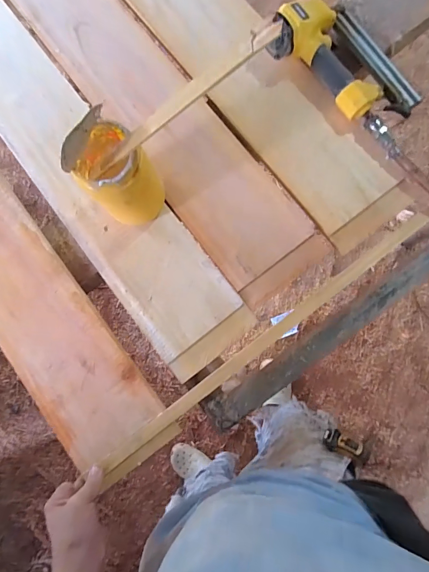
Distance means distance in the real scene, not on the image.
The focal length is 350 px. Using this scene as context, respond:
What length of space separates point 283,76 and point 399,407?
1.154 meters

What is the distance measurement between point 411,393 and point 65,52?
138.2 centimetres

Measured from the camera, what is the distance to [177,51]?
23.48 inches

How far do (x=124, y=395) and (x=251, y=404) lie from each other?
0.683ft

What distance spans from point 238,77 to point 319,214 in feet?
0.858

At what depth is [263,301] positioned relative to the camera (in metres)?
0.533

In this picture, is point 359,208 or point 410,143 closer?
point 359,208

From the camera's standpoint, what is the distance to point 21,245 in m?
0.579

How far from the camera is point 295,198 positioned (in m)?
0.554

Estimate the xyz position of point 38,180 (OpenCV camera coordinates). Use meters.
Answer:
(-0.295, -0.176, 0.585)

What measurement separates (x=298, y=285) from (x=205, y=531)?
0.340 metres

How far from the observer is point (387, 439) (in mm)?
1234

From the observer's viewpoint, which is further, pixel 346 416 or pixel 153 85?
pixel 346 416

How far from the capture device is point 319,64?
54.1 centimetres

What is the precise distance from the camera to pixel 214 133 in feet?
1.900

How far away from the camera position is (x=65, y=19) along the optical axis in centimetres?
62.3

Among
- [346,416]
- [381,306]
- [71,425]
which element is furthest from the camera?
[346,416]

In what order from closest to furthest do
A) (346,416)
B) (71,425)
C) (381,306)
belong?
(71,425), (381,306), (346,416)

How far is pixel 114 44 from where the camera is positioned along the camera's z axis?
0.613 m

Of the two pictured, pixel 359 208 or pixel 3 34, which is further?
pixel 3 34

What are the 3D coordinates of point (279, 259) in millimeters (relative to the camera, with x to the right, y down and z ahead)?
(101, -40, 540)

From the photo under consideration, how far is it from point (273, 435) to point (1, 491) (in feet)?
3.862

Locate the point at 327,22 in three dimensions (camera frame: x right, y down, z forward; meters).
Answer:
(0.175, -0.407, 0.548)
